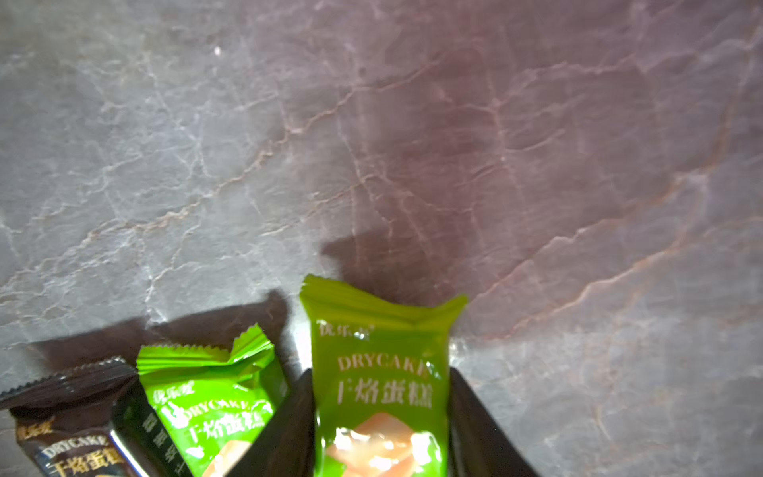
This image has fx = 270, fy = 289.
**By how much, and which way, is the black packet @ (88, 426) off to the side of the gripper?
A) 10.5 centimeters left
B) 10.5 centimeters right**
A) 10.5 centimeters left

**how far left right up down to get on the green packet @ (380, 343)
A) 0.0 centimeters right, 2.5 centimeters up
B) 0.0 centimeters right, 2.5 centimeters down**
A) 0.0 centimeters right, 2.5 centimeters up

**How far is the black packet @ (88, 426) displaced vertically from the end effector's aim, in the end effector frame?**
1.4 centimeters down

